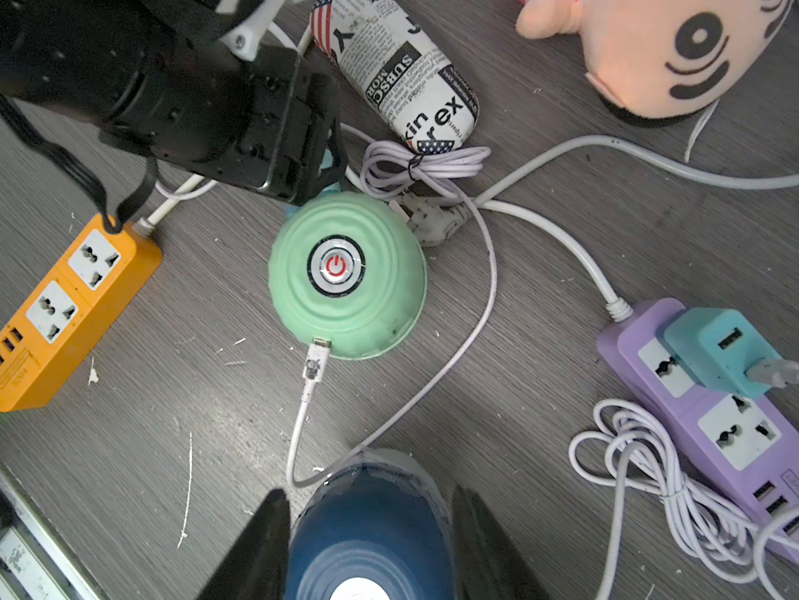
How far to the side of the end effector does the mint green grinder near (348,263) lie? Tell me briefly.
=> About 0.016m to the left.
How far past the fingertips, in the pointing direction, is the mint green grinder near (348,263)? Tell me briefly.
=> Roughly 0.113m.
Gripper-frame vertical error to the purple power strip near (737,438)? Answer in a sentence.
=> It's 0.096m down in the gripper's frame.
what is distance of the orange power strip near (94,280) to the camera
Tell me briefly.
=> Approximately 0.305m.
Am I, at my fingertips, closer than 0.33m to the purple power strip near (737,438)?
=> Yes
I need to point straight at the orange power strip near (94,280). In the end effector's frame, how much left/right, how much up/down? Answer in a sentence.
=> Go 0.217m to the left and 0.049m down.
